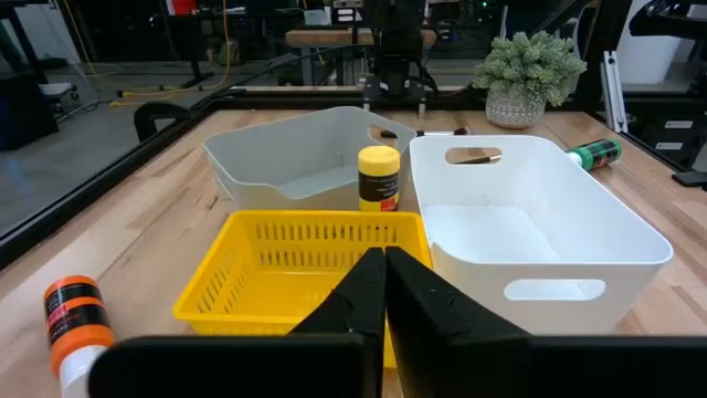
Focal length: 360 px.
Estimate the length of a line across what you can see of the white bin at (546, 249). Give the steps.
Real size ~ 21.8 cm
Opposite edges: (415, 141), (623, 314)
Size in the image = sqrt((623 - 415)**2 + (314 - 141)**2) = 271 px
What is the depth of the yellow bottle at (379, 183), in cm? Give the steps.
Real size ~ 5.2 cm
Opposite edges: (379, 146), (379, 210)
Size in the image = 210 - 146 = 64 px
Depth = focal length * real size / size in the image = 360 * 5.2 / 64 = 29.2 cm
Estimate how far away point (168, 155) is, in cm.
54.3
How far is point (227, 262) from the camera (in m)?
0.265
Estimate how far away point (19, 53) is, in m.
3.517
